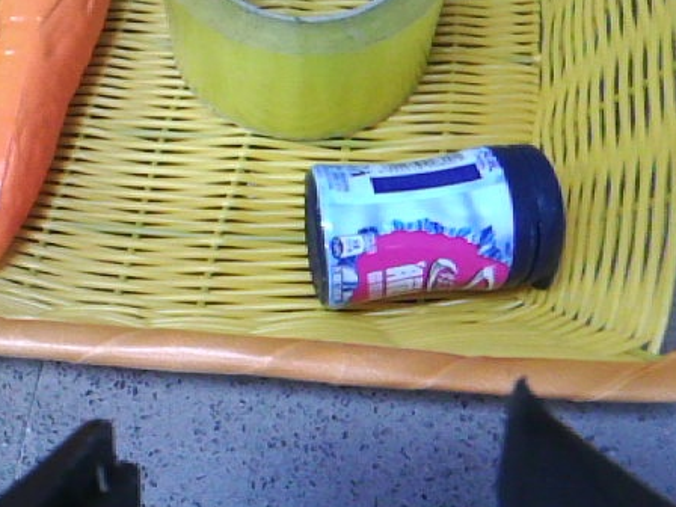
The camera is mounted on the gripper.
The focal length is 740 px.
- To tow the small can at <433, 227> over to the orange carrot at <35, 79>, which way should the robot drag it, left or right?
= left
- An arrow drawn on the photo from the small can at <433, 227> to the orange carrot at <35, 79> points which way horizontally, left or right?
= left
- When handing tools across in bottom-to-top image order, which of the small can at <433, 227> or the orange carrot at <35, 79> passes over first?
= the small can
